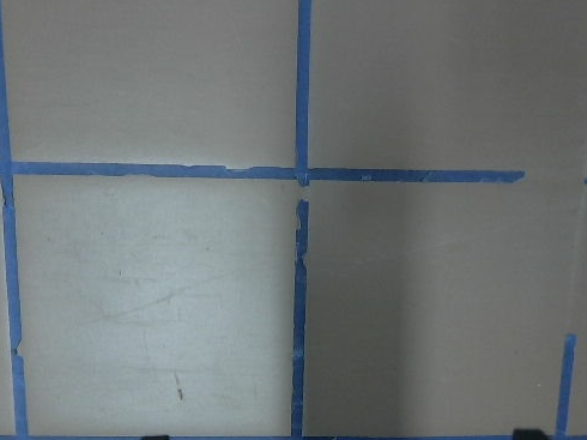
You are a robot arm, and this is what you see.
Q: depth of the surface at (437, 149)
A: 466 mm
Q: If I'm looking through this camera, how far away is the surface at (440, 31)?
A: 454 mm
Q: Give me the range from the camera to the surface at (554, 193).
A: 475 mm
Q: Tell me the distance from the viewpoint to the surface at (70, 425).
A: 486 mm
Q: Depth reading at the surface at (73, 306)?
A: 472 mm
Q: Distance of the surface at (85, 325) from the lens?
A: 475 mm
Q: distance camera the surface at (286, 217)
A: 469 mm
